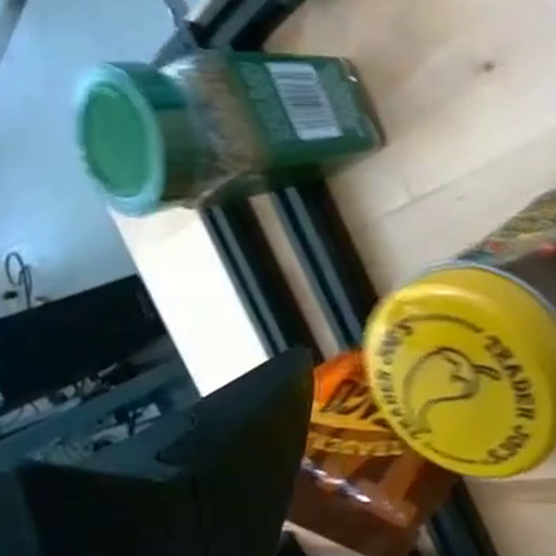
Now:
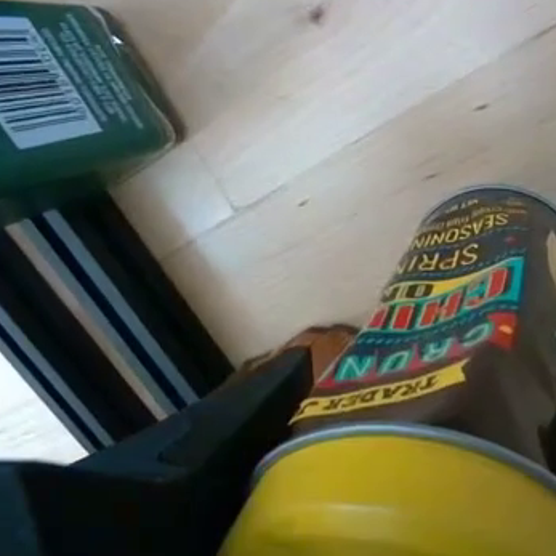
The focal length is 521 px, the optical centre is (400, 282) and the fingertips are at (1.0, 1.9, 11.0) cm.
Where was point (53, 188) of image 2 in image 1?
[295, 172]
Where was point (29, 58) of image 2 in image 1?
[311, 89]
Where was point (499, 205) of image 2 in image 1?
out of view
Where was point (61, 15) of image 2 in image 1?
[326, 63]
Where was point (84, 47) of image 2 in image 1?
[336, 83]
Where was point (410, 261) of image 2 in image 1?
[511, 223]
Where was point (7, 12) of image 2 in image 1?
[301, 61]
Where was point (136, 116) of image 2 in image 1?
[359, 127]
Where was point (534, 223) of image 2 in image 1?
out of view
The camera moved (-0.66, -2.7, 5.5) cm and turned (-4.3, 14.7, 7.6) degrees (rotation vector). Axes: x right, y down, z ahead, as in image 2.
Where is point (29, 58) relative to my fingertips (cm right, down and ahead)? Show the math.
In image 1: (311, 89)
Lens distortion: small
With the camera's turn undone = (311, 89) rotated by (4.3, -14.7, -7.6) degrees = (127, 48)
Shift in x = 127 − 29 = 98 px
Pixels from centre = 127 − 400 = -273 px
Depth = (focal length × move right − pixels from centre × move ahead) / shift = (521 × (-0.66) − (-273) × 5.5) / 98 = (-343.86 − (-1501.5)) / 98 = 1157.64 / 98 = 11.8 cm
Right of the camera ≈ -8.5 cm
Down from the camera ≈ -5.2 cm
From the fingertips = (right, down, depth) − fingertips = (-8.5, -5.2, 11.8) − (1.0, 1.9, 11.0) = (-9.5, -7.1, 0.8) cm
Would the fingertips close on that exact spot? no
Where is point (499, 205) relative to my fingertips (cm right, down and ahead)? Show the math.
In image 1: out of view, so can't triangulate
Depth ≈ 13.0 cm
Right of the camera = (x − centre x) × depth / focal length = (499 − 400) × 13.0 / 521 = 2.5 cm
Down from the camera = (y − centre y) × depth / focal length = (205 − 282) × 13.0 / 521 = -1.9 cm
From the fingertips = (right, down, depth) − fingertips = (2.5, -1.9, 13.0) − (1.0, 1.9, 11.0) = (1.5, -3.8, 2.0) cm
Would the fingertips close on that exact spot? no
